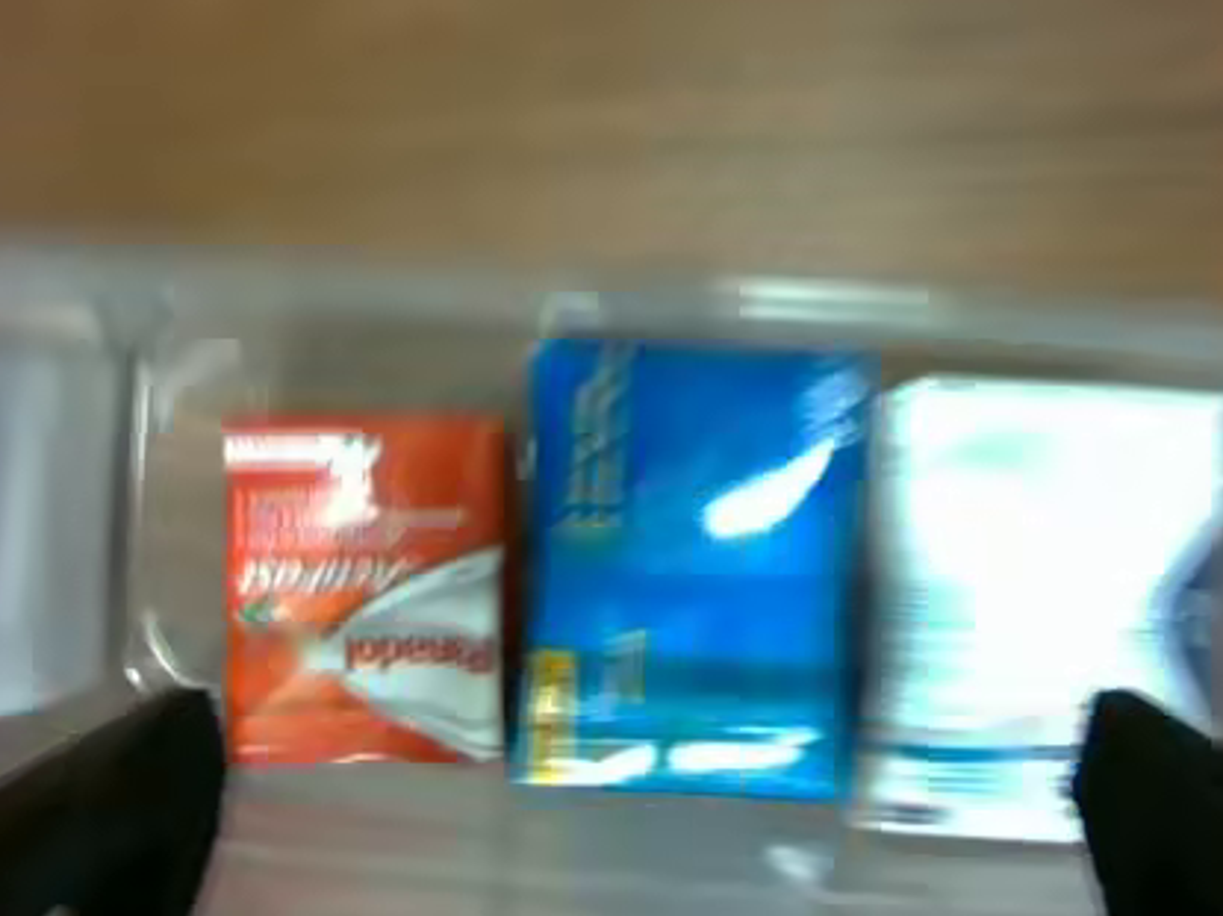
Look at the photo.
**Please report the distance between the lens and the red-and-white cardboard box @ (366, 590). [mm] No need to be exact. Leave out the unit.**
232

**Please work out how wide the red-and-white cardboard box @ (366, 590) is. [mm] No need to be exact. Leave out the unit.**
66

**What's the depth to the white box @ (1044, 590)? [mm] No need to be exact. Leave out the unit.**
221

**Checking: how far is the blue cardboard box @ (691, 575) from my camera right now? [mm] No need to be exact. Leave out the unit.**
232

